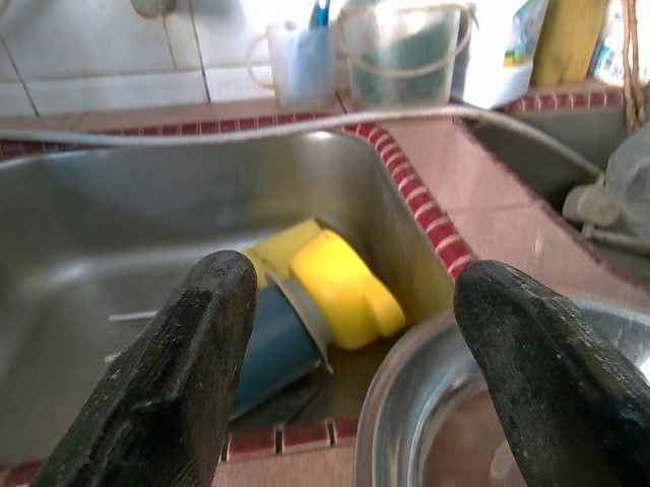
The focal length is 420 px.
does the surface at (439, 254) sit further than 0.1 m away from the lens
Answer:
yes
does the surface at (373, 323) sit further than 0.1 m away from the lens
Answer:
yes
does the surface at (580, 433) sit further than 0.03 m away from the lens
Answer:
yes
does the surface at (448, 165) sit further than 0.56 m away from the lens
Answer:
no
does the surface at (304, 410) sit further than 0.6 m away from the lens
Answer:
no
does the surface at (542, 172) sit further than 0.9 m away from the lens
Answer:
no
